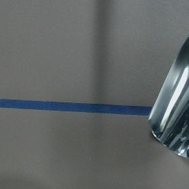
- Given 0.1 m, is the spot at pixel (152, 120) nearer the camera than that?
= No
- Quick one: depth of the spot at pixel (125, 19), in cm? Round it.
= 36
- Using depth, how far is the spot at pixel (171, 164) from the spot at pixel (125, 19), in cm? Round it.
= 17
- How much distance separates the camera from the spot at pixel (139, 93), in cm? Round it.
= 35
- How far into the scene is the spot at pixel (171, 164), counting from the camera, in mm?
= 329
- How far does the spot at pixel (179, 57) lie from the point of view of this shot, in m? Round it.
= 0.31
